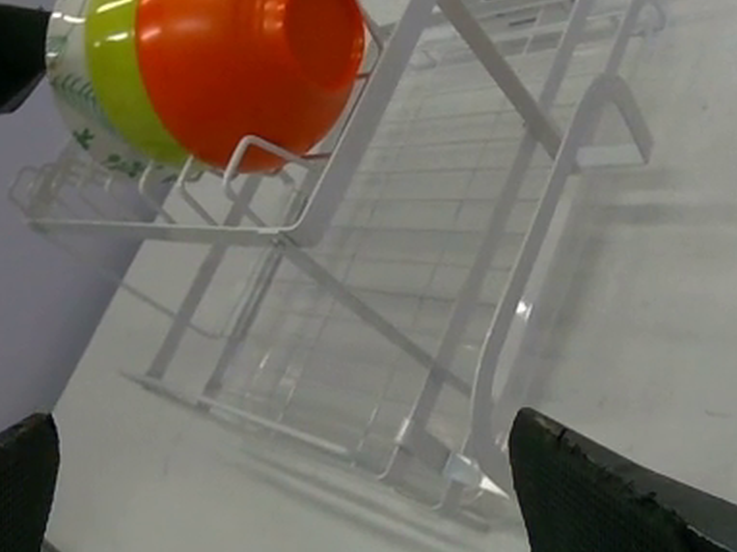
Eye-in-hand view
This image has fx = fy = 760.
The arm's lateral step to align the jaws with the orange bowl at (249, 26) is 1.6 cm to the left.
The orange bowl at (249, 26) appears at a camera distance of 29.7 cm.
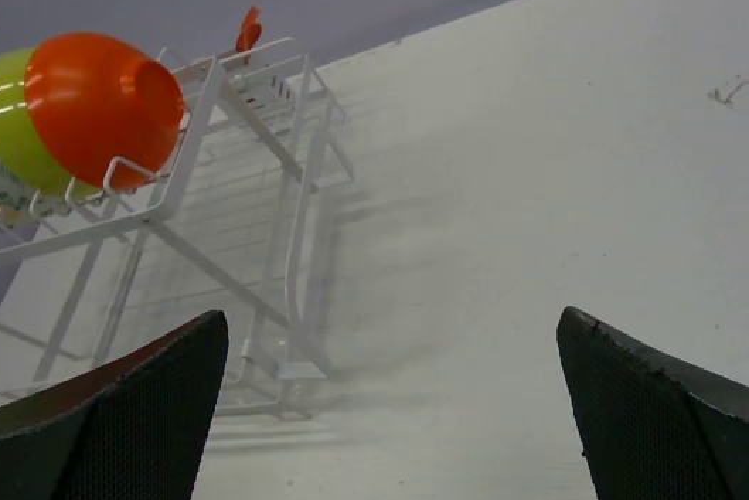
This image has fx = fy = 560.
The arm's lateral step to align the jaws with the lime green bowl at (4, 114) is 25.1 cm to the left.
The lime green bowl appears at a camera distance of 35.3 cm.
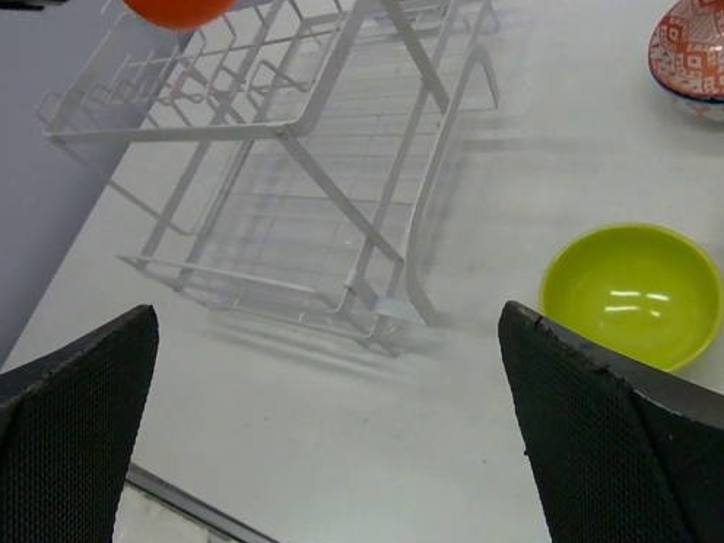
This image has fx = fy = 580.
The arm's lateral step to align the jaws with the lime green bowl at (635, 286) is 21.5 cm to the right.
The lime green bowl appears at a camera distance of 40.6 cm.
